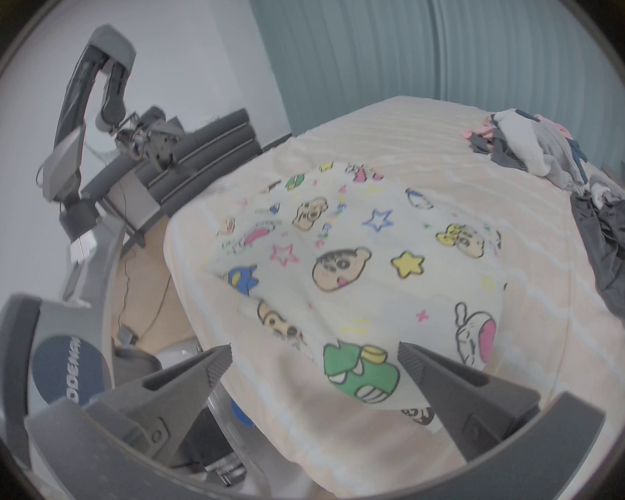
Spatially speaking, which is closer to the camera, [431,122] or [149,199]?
[431,122]

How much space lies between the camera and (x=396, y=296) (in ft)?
0.368

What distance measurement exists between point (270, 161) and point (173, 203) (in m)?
1.470

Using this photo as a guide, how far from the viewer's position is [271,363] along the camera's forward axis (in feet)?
0.429

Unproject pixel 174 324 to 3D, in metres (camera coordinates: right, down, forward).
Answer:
(-0.657, 0.350, 0.680)

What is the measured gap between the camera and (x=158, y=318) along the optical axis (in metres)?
0.723

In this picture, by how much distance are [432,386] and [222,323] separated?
0.596 feet

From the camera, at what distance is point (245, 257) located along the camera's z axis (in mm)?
170

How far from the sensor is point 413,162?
0.960ft

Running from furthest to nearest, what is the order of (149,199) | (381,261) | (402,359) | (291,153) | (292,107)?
(292,107) > (149,199) > (291,153) > (381,261) > (402,359)

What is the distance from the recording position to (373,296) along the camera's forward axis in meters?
0.118

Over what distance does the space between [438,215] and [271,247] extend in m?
0.157

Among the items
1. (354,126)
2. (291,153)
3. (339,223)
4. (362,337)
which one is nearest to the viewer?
(362,337)

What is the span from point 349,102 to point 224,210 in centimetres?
174.4

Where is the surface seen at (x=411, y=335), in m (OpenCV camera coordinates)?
(0.061, 0.052, 0.096)

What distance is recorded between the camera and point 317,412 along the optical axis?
3.95 inches

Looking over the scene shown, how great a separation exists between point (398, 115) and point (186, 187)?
1.690m

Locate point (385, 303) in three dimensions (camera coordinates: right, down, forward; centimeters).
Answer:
(4.9, 3.5, 11.3)

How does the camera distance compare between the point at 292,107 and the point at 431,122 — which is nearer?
the point at 431,122

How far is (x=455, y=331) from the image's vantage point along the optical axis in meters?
0.088

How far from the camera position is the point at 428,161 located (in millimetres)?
288

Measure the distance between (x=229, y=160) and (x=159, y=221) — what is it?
0.979 meters

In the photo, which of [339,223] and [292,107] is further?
[292,107]
